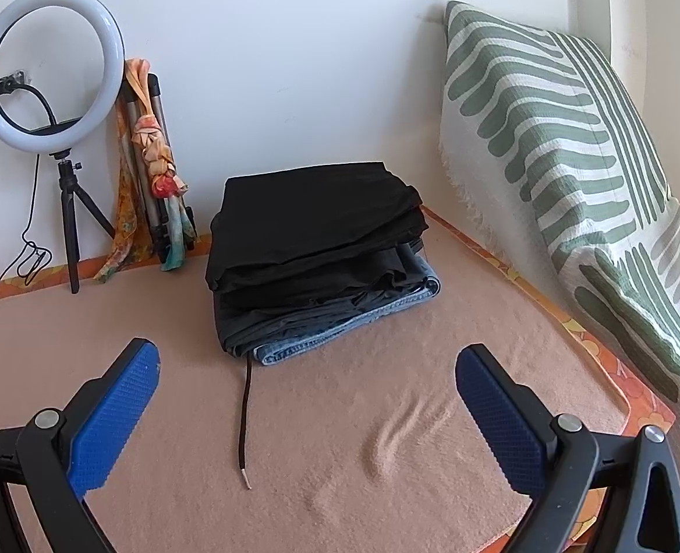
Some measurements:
distance from camera to the dark drawstring at pixel (244, 422)?
Answer:
About 12 inches.
distance from camera to the green-striped pillow at pixel (565, 154)?
Answer:
About 18 inches.
distance from camera to the surface at (421, 22)?
Answer:
About 21 inches.
distance from camera to the surface at (134, 140)?
Answer:
About 16 inches.
distance from camera to the surface at (351, 59)?
Answer:
About 21 inches.
